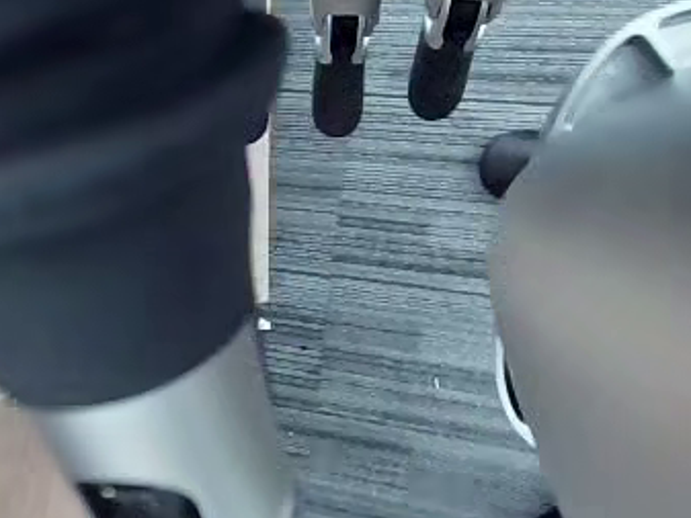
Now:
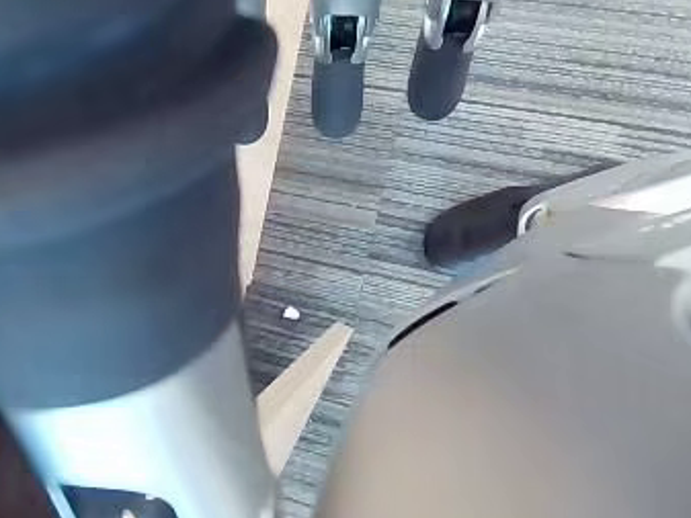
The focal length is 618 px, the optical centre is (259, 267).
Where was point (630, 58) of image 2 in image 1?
[567, 40]
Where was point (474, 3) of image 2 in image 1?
on the gripper
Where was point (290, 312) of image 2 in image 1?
[262, 323]
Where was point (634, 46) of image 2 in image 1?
[570, 28]
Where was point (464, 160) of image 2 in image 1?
[419, 155]
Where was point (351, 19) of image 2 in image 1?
on the gripper
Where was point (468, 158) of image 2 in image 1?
[423, 152]
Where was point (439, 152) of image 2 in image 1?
[394, 149]
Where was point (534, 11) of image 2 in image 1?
hidden
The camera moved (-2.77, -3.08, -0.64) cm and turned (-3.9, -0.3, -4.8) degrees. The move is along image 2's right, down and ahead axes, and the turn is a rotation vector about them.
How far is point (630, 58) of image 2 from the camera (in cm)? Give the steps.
In image 1: (567, 40)
Lens distortion: small
With the camera's turn undone = (567, 40) rotated by (3.9, 0.3, 4.8) degrees = (600, 18)
Shift in y = 18 - 58 = -40 px
Pixels from centre = 18 - 267 = -249 px
Depth = (focal length * move down - pixels from centre * move ahead) / shift = (618 * (-3.08) - (-249) * (-0.64)) / (-40) = (-1903.44 - 159.36) / (-40) = -2062.8 / (-40) = 51.6 cm
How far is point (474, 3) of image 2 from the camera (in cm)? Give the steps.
In image 1: it moves with the camera, so can't triangulate
Depth by eye ~ 13.9 cm
